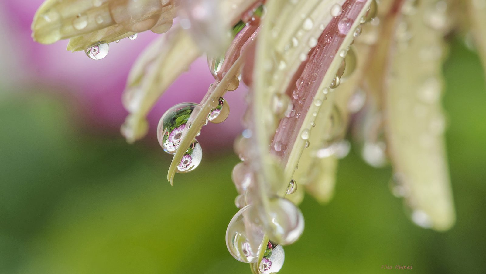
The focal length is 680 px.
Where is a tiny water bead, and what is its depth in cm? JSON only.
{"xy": [242, 237], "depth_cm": 4.5}
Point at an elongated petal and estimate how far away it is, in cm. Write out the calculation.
Position in the image: (215, 93)
Edges: (167, 179), (253, 26)
Apparent size = √((253 - 167)² + (179 - 26)²) = 176 px
Actual size ≈ 1.2 cm
Distance from the camera = focal length × actual size / apparent size = 680 × 1.2 / 176 = 4.6 cm
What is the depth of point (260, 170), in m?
0.037
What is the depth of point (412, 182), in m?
0.063
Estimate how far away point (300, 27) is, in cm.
4.6
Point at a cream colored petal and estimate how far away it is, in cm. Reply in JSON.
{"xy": [155, 78], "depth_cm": 4.9}
